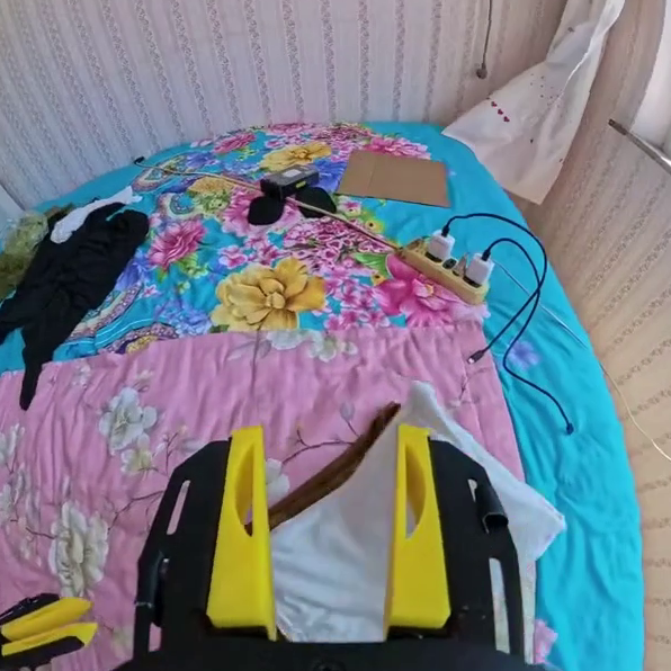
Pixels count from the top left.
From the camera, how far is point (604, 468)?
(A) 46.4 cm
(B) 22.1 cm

A

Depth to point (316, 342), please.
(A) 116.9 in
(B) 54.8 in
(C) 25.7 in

C

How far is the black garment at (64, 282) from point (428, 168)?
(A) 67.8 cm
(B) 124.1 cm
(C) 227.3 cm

B

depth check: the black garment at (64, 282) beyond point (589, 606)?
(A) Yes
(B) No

A

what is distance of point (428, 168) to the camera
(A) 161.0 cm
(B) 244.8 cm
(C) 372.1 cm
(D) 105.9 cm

D

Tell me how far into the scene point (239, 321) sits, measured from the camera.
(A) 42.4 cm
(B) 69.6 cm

B

